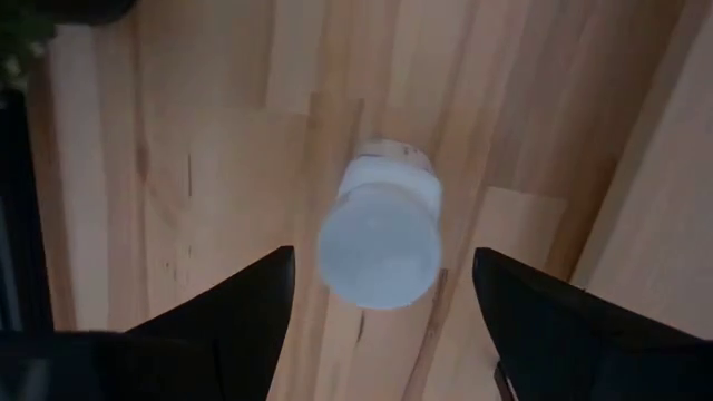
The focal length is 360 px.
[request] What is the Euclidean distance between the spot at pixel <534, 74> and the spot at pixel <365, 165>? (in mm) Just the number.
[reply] 97
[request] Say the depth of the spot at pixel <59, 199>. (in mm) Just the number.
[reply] 209
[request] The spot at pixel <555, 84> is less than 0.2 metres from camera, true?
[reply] yes
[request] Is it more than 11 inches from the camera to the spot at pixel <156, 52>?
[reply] no
